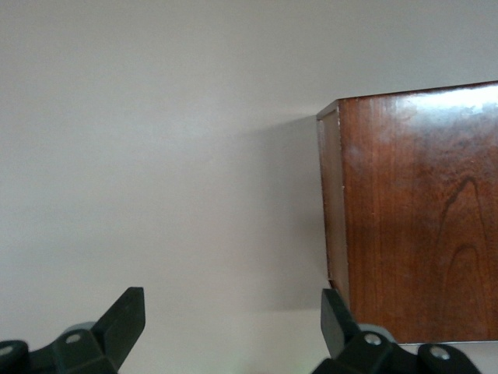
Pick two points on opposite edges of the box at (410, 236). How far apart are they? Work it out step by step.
Real span: about 33.4 cm
Endpoints: (406, 92), (414, 342)
Span in pixels = sqrt((414 - 406)^2 + (342 - 92)^2) = 250 px
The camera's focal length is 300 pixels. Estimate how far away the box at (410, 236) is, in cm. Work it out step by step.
Depth = focal length * real span / span in pixels = 300 * 33.4 / 250 = 40.1 cm
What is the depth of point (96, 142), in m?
0.626
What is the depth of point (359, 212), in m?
0.394
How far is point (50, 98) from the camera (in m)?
0.619
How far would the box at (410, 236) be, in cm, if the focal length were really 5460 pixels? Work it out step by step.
Depth = focal length * real span / span in pixels = 5460 * 33.4 / 250 = 729.5 cm
